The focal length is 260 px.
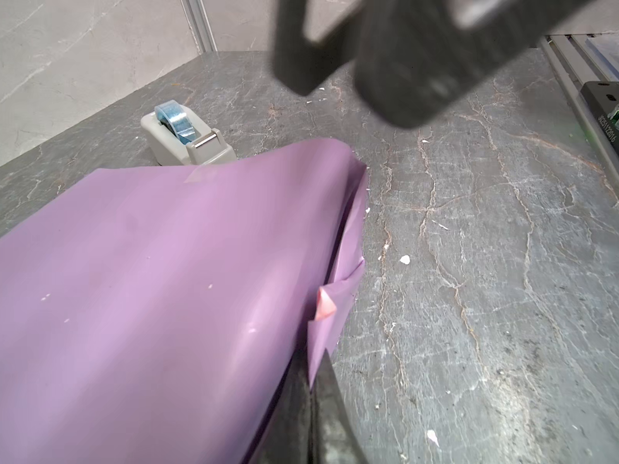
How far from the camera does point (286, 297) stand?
82mm

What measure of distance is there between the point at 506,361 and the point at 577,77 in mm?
411

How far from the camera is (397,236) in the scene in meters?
0.210

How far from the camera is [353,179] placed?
0.115 metres

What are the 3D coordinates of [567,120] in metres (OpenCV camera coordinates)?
(0.287, -0.116, 0.281)

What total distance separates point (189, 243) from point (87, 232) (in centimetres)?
7.0

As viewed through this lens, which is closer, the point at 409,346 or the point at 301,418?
the point at 301,418

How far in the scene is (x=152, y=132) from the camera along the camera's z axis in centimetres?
28.2

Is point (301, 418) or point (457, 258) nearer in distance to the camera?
point (301, 418)

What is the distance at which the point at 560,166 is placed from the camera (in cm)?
23.7

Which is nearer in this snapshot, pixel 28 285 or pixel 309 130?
pixel 28 285

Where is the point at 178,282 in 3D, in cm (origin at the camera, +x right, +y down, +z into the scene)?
(-4.8, 1.7, 9.6)

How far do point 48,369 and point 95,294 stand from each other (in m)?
0.025

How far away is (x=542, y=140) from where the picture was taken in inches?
10.45

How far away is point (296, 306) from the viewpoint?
82 mm

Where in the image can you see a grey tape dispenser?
(185,138)

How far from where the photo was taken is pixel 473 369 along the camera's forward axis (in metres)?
0.147

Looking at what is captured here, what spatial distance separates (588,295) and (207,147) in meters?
0.319
